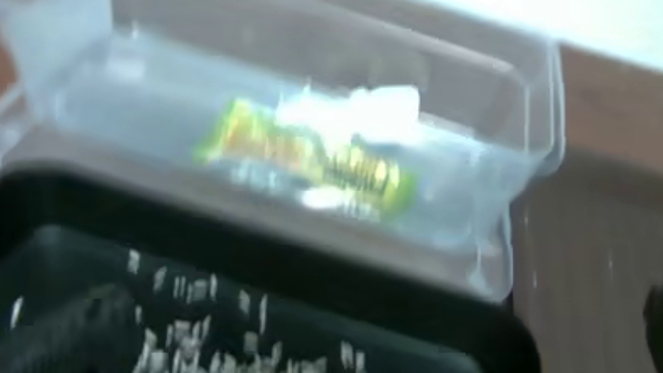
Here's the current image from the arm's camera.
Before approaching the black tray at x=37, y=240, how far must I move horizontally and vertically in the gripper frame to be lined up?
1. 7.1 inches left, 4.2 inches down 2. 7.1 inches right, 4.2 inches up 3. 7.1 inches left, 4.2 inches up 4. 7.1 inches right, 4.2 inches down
1
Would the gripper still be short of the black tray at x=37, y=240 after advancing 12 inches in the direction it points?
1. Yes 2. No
2
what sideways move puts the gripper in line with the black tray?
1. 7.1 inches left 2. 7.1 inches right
1
